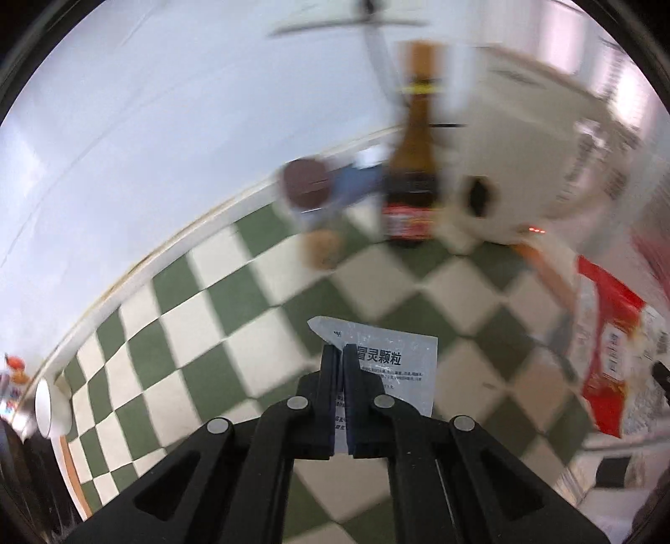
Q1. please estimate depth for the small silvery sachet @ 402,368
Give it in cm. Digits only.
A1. 12.6

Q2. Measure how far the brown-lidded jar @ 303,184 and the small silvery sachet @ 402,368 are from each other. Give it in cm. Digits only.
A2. 18.1

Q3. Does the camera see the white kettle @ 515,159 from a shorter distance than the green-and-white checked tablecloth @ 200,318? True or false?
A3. True.

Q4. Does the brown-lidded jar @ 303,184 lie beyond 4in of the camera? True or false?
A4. True.

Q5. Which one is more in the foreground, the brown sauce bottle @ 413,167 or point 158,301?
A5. brown sauce bottle @ 413,167

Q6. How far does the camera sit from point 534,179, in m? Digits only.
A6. 0.203

